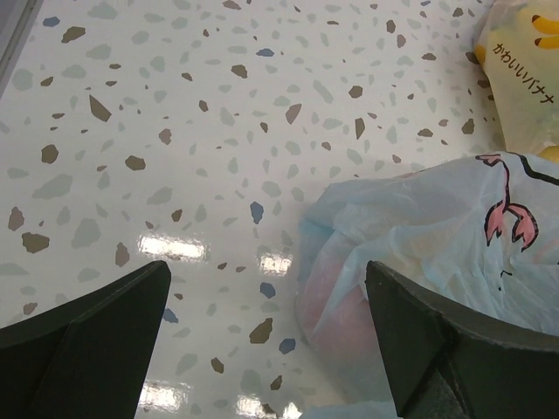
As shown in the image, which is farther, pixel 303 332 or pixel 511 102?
pixel 511 102

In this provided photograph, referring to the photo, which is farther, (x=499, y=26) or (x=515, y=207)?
(x=499, y=26)

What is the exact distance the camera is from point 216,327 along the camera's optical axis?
292 millimetres

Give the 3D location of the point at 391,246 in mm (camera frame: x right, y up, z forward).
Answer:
(65, -21, 209)

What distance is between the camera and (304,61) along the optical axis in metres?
0.381

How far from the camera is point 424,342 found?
0.299 feet

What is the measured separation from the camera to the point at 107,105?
32.9 cm

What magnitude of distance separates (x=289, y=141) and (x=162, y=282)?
0.794ft

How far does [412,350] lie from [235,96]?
31.6 cm

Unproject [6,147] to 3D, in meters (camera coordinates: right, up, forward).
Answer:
(-0.251, 0.058, 0.303)

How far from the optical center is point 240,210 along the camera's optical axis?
0.323 metres

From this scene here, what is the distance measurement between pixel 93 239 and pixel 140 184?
0.063 m

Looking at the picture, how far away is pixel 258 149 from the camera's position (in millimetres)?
343

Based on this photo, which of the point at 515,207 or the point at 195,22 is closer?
the point at 515,207

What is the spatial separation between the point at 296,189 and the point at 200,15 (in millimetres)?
226

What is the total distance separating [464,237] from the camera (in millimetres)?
193

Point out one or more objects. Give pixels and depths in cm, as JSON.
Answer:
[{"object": "bag", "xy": [419, 236], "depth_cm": 20.2}, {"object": "pink fruit", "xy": [341, 310], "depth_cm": 23.4}]

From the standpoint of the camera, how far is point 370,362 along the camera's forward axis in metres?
0.242
